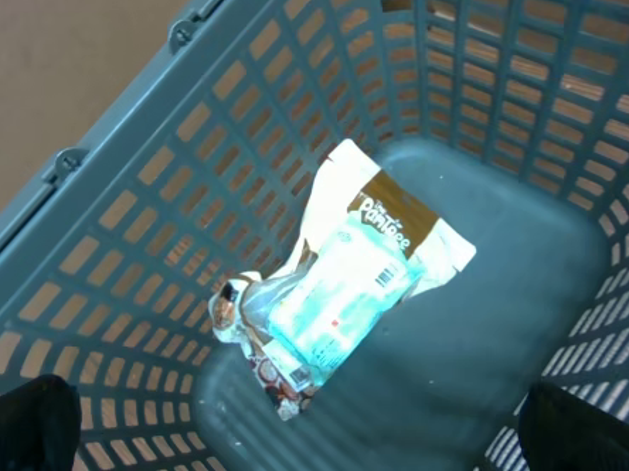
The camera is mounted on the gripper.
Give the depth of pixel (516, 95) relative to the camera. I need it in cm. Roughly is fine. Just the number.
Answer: 34
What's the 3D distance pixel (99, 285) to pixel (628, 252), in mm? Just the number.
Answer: 374
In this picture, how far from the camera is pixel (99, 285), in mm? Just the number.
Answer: 297
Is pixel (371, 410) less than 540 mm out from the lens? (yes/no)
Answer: yes
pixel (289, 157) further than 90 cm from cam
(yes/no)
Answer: no
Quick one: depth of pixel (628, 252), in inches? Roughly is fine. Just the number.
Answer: 14
